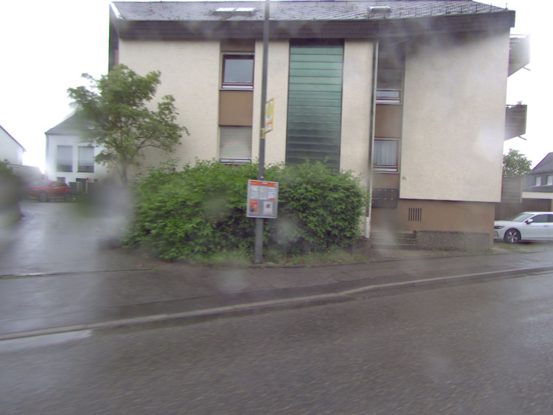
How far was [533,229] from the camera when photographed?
15.7 metres

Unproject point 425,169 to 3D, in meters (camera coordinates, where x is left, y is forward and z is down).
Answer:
(-5.97, 14.09, -1.46)

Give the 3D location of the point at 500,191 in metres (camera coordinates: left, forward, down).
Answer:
(-9.05, 14.08, -0.62)

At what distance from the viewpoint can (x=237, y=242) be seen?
29.8ft

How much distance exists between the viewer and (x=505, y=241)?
53.1ft

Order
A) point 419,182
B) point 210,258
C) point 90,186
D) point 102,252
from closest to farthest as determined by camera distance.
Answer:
point 210,258 < point 102,252 < point 419,182 < point 90,186

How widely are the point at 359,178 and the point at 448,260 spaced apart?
3.47 metres

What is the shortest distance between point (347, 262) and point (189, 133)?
782 cm

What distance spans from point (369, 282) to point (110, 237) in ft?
24.6

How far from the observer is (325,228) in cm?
961

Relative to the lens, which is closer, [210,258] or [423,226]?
[210,258]

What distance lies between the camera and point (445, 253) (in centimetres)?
1108

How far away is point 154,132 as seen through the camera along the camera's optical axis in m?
11.0

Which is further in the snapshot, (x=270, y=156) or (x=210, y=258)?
(x=270, y=156)

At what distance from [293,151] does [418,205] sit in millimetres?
5584

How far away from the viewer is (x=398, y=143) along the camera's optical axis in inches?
562

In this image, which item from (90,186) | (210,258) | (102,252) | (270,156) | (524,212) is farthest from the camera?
(90,186)

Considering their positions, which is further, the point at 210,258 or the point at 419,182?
the point at 419,182

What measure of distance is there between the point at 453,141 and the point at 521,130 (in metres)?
2.81

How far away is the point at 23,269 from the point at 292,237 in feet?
19.4

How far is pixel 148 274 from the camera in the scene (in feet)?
29.5

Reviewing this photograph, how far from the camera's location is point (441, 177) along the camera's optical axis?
46.0 feet

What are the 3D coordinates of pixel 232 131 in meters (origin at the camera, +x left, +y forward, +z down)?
(1.67, 13.62, -2.78)
